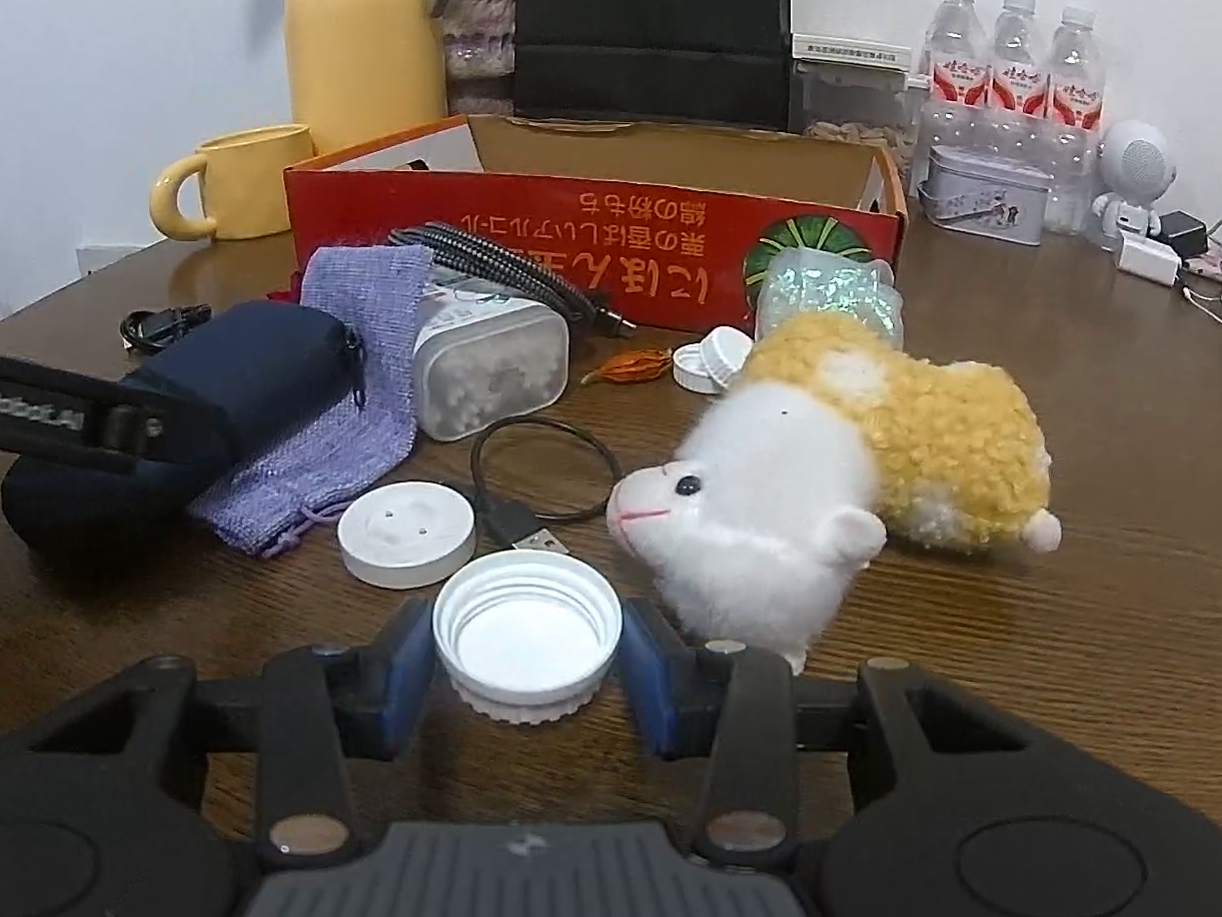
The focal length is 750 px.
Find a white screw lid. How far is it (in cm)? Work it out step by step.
Location: (402, 535)
Opposite edges: (341, 548), (474, 521)
Apparent size = √((474 − 341)² + (548 − 521)²) = 136 px
Real size ≈ 4.0 cm
Distance from the camera = focal length × real size / apparent size = 750 × 4.0 / 136 = 22.1 cm
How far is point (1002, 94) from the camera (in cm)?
53.7
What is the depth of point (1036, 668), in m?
0.164
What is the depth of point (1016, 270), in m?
0.458
